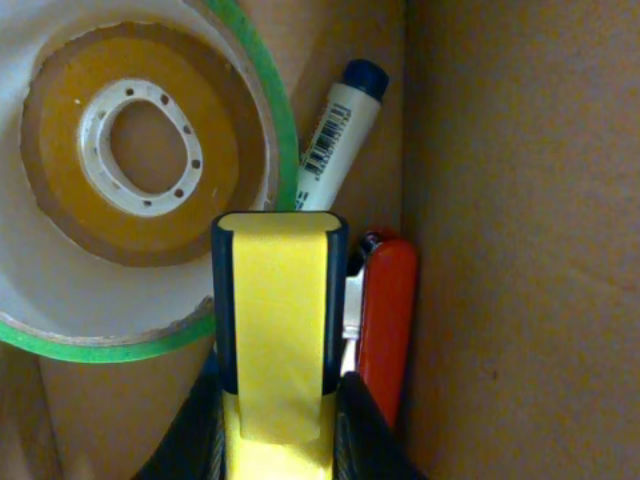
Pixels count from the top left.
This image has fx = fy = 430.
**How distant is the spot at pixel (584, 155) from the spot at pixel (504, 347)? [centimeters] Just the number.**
4.2

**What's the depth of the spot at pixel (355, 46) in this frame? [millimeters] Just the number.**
133

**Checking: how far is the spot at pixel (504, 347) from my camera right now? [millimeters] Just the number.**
94

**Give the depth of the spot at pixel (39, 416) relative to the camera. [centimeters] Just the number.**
14.4

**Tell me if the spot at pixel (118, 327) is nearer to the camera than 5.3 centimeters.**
no

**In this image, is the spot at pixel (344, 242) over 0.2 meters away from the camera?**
no

